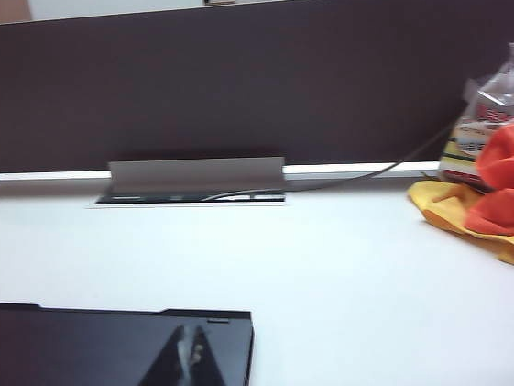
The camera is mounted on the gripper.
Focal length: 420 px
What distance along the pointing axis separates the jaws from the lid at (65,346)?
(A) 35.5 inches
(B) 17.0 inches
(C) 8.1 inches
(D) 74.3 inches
C
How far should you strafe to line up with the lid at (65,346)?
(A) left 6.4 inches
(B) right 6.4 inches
A
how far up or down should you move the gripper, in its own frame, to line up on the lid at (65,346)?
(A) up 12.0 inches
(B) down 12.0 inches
B
